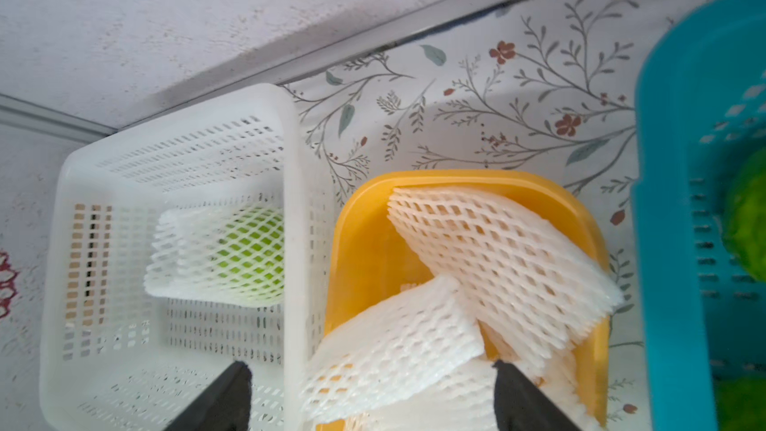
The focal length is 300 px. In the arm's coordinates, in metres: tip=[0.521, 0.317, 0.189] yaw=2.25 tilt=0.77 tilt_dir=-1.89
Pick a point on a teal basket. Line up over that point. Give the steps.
Teal basket: at (720, 100)
Where the gripper would land: (428, 343)
Offset right in the picture ~ 0.131 m
Offset up in the picture ~ 0.108 m
Picture right, in the arm's axes = (cos(yaw), sin(yaw)) = (cos(2.25), sin(2.25)) = (-0.628, 0.778)
Picture up, in the arm's axes = (-sin(yaw), cos(yaw)) = (-0.778, -0.628)
Move = offset right * picture right + offset up * picture up = 0.131 * (-0.628, 0.778) + 0.108 * (-0.778, -0.628) = (-0.166, 0.034) m
Target = tip + move = (0.521, 0.317) + (-0.166, 0.034) = (0.355, 0.351) m
Length of the move = sqrt((-0.166)**2 + 0.034**2) = 0.169 m
Lined up before the move (within 0.02 m)? 0.169 >= 0.02, so no
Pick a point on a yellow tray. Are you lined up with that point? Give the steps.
Yellow tray: at (374, 264)
Where the gripper would land: (428, 343)
Offset right in the picture ~ -0.072 m
Offset up in the picture ~ 0.035 m
Picture right, in the arm's axes = (cos(yaw), sin(yaw)) = (cos(2.25), sin(2.25)) = (-0.628, 0.778)
Picture up, in the arm's axes = (-sin(yaw), cos(yaw)) = (-0.778, -0.628)
Move = offset right * picture right + offset up * picture up = -0.072 * (-0.628, 0.778) + 0.035 * (-0.778, -0.628) = (0.018, -0.078) m
Target = tip + move = (0.521, 0.317) + (0.018, -0.078) = (0.539, 0.239) m
Length of the move = sqrt(0.018**2 + (-0.078)**2) = 0.080 m
Lined up (within 0.02 m)? 0.080 >= 0.02, so no
